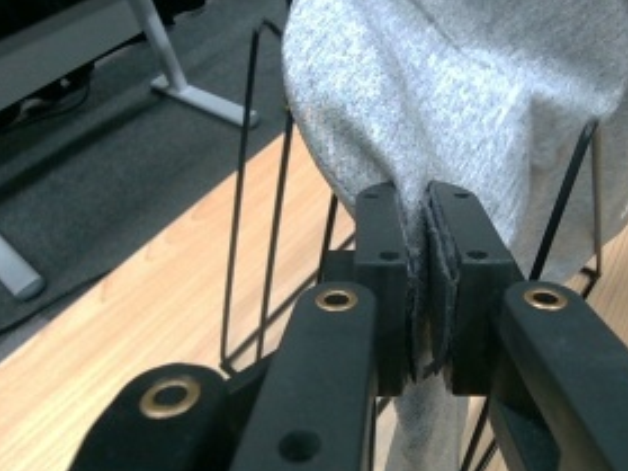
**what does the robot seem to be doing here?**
it seems to be handling a piece of grey fabric, pinching it between its jaws near a black wire frame.

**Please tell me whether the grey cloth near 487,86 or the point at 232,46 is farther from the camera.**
the point at 232,46

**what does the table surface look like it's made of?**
it looks like light-coloured wood, or something with a wood-look finish.

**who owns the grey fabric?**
i can't tell who owns it from the photo.

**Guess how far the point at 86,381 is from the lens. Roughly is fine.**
0.33 m

